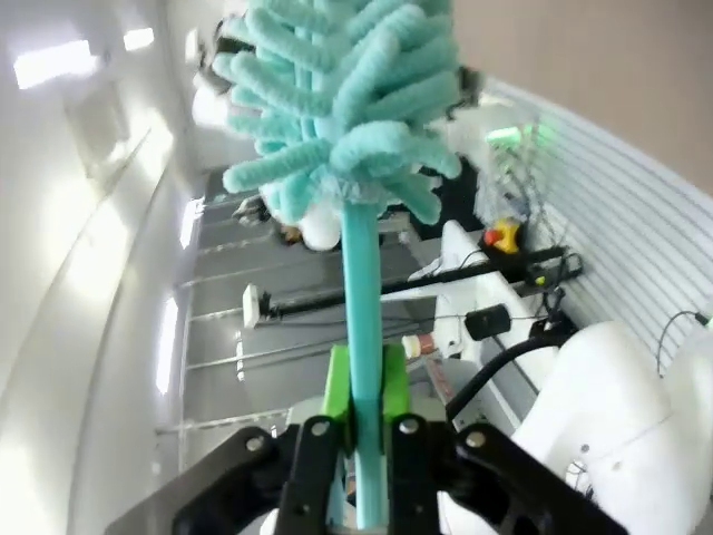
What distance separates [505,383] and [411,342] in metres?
0.525

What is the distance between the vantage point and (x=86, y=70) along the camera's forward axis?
2288 millimetres

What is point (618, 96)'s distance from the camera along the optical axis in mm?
448

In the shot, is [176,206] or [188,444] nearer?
[188,444]

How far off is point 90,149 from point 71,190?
1.641ft

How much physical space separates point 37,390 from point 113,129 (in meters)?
2.320

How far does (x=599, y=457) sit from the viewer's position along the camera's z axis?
28.6cm

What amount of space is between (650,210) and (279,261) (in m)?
4.010

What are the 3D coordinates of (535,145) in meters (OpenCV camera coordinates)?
(0.439, -0.322, 0.883)

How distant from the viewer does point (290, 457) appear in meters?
0.095

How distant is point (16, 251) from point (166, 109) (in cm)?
386.6

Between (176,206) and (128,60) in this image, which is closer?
(128,60)

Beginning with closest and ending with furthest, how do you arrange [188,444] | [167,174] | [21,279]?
[21,279] < [188,444] < [167,174]

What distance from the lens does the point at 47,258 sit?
1679 millimetres

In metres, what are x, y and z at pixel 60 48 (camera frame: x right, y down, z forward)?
(-2.006, -1.548, 1.855)

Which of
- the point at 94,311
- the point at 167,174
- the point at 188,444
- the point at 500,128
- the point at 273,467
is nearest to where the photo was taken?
the point at 273,467

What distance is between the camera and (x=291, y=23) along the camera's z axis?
0.091m

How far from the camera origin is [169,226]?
4.006 m

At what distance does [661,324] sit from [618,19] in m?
0.540

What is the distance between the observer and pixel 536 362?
0.899m

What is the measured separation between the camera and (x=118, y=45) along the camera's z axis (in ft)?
9.635

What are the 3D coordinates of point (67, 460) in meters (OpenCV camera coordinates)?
(-1.374, 0.875, 1.407)

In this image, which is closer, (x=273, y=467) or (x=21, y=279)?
(x=273, y=467)
